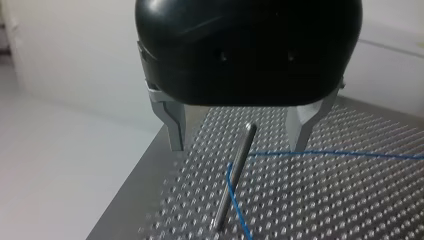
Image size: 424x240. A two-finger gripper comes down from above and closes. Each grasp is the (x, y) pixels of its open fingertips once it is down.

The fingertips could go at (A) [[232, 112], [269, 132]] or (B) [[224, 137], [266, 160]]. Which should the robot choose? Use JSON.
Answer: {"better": "B", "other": "misses"}

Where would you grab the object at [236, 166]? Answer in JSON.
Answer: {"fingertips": [[233, 140], [255, 157]]}

